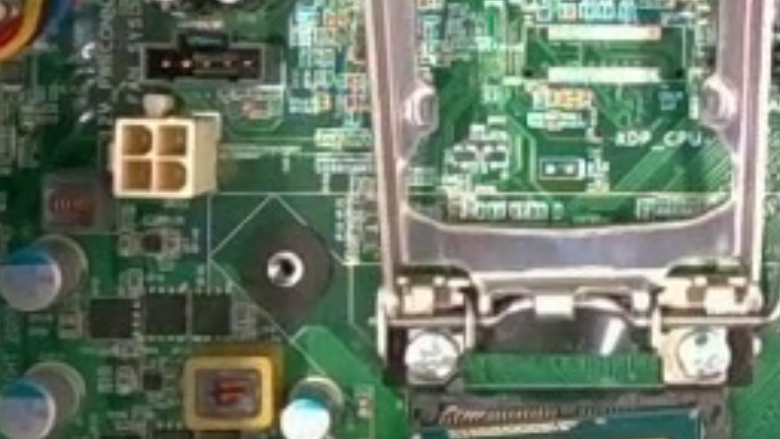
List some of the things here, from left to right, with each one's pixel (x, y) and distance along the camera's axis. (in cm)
1. metal screw: [431, 358], 16.0 cm
2. metal screw: [702, 352], 16.1 cm

